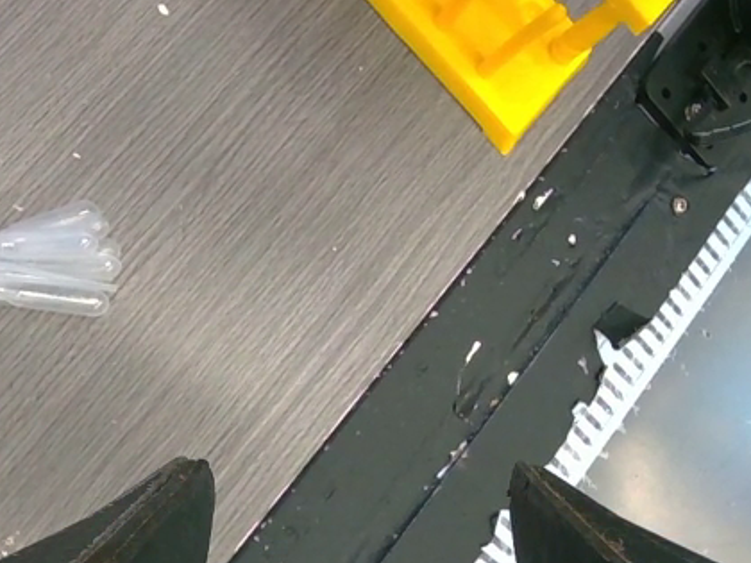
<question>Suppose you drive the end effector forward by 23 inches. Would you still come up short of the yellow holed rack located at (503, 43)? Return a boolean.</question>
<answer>false</answer>
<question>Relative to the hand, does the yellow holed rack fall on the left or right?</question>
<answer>right</answer>
